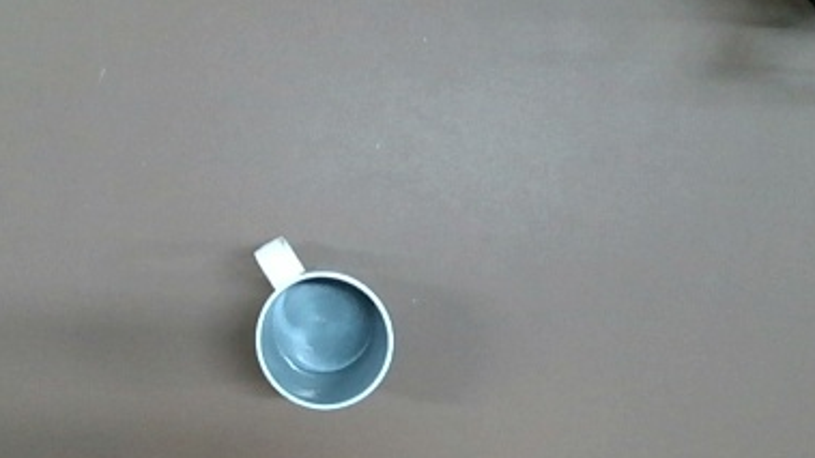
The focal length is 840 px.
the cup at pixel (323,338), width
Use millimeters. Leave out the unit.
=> 89
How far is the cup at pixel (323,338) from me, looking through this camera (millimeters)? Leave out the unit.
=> 590
